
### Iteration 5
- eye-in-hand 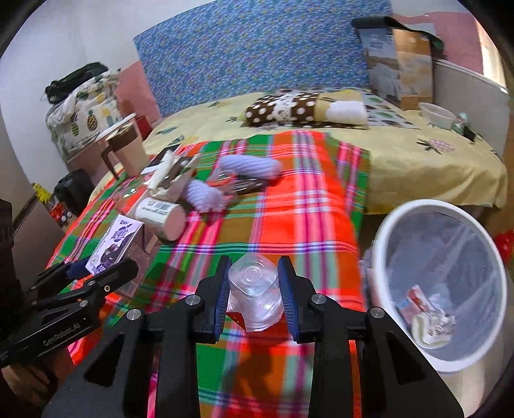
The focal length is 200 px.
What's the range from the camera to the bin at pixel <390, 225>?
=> Approximately 7.9 inches.
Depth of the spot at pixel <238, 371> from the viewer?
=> Approximately 5.0 inches.
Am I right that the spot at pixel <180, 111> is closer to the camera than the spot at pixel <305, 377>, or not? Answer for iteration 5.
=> No.

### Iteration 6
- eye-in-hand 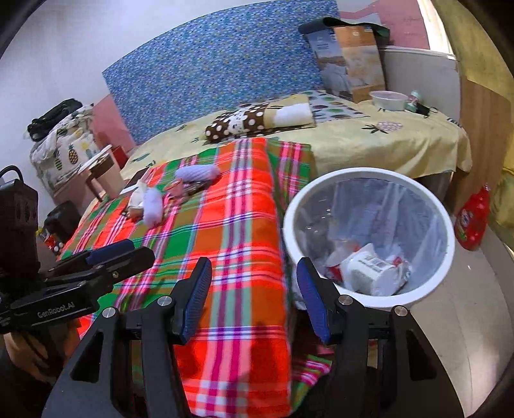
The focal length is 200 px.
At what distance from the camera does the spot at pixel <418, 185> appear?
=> Approximately 8.9 inches.
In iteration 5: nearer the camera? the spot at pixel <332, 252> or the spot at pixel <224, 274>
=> The spot at pixel <224, 274>.
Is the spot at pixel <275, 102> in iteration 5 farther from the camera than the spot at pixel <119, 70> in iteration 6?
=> No.

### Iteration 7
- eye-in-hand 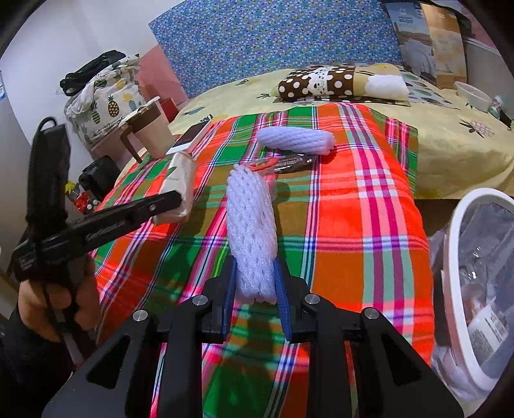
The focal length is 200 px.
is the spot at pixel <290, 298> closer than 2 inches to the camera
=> No.
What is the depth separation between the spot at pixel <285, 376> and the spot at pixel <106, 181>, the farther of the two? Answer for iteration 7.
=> Approximately 32.6 inches.
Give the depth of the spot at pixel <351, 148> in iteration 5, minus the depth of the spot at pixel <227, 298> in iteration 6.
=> 10.1 inches.

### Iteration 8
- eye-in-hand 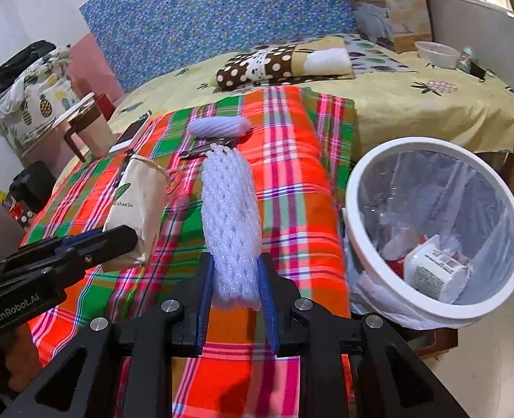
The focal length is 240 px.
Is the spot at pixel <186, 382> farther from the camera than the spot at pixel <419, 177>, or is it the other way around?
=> The spot at pixel <419, 177>.
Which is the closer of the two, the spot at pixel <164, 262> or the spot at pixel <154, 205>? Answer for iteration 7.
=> The spot at pixel <154, 205>.
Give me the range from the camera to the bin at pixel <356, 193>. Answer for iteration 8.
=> Approximately 9.0 inches.
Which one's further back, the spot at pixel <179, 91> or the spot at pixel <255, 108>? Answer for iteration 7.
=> The spot at pixel <179, 91>.
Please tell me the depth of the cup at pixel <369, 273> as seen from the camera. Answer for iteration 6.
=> Approximately 7.7 inches.
